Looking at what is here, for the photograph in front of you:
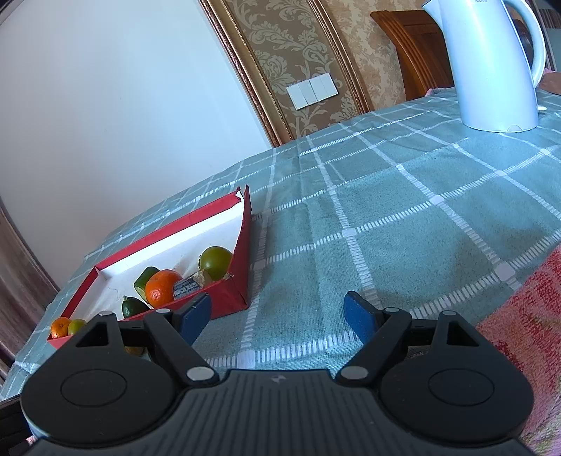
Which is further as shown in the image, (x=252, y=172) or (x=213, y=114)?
(x=213, y=114)

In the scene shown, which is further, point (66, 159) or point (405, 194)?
point (66, 159)

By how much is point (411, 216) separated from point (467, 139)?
0.199 m

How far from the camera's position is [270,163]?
0.545 metres

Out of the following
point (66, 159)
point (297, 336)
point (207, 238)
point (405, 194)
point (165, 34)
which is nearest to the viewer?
point (297, 336)

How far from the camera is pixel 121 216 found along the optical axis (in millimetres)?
912

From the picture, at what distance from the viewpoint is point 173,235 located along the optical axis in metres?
0.368

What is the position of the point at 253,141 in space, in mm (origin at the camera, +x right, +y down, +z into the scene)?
(-91, -340, 921)

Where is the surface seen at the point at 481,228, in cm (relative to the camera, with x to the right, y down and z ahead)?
(15.4, -0.5, 15.5)

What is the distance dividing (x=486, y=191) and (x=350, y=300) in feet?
0.587

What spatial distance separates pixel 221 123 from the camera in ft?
2.856

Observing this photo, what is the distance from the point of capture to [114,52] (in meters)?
0.658

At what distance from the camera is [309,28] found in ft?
2.334

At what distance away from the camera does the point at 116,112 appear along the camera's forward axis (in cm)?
75.9

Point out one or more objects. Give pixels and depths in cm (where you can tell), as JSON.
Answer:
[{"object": "pink cloth", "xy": [526, 333]}, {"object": "tray", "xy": [242, 266], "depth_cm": 22.4}, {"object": "green checked cloth", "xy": [385, 218], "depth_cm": 22.2}, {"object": "white kettle", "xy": [491, 63]}]

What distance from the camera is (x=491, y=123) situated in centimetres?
25.8

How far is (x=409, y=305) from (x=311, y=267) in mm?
89

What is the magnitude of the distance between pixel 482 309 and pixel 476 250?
2.01 inches
